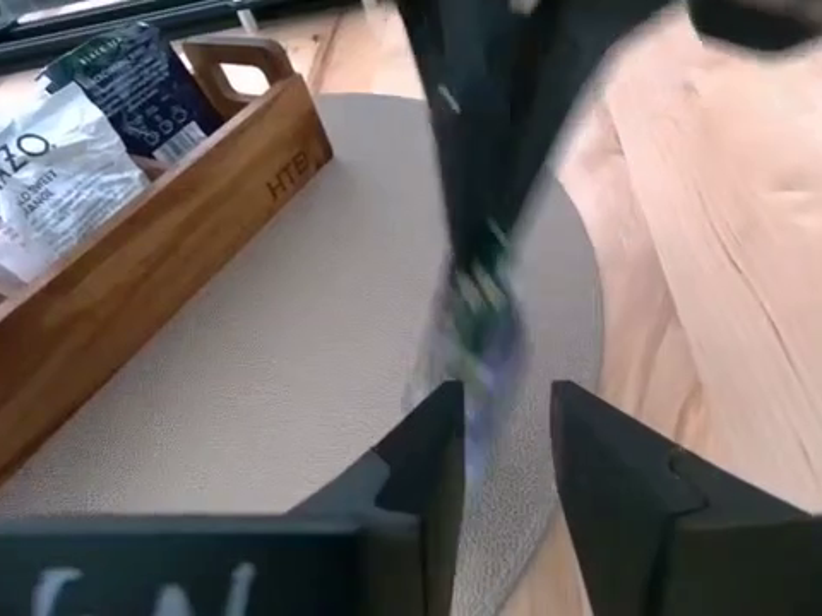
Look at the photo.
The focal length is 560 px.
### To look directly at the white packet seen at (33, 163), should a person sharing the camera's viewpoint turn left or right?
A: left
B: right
A

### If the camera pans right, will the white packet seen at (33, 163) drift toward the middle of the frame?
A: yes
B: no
B

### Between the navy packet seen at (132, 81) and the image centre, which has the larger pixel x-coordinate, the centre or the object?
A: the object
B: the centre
B

